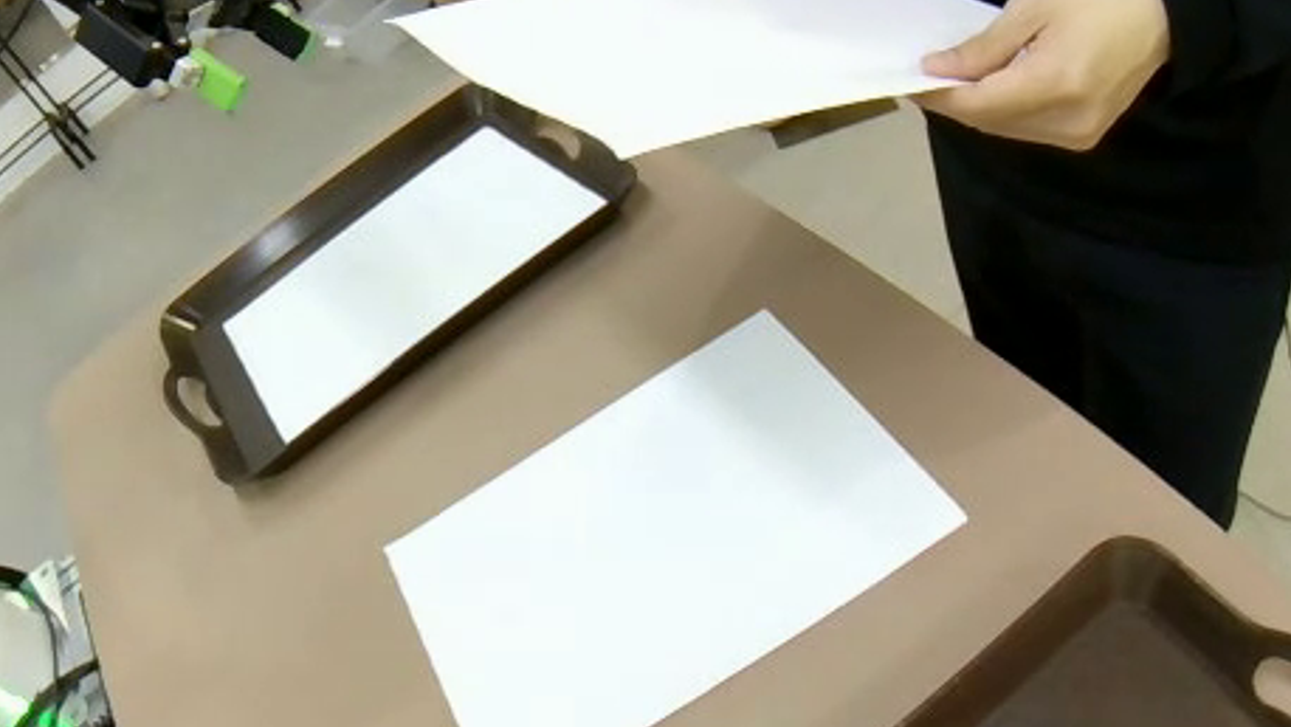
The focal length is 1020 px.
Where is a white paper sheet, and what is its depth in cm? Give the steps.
Location: (646, 556)
Edges: (442, 686), (868, 415)
Size in the image = sqrt((868 - 442)^2 + (686 - 415)^2) = 505 px
True size ≈ 29.5 cm
Depth = focal length * true size / size in the image = 1020 * 29.5 / 505 = 59.6 cm
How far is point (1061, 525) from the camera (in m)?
0.48
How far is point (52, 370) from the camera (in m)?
2.97
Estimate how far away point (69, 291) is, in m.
3.25
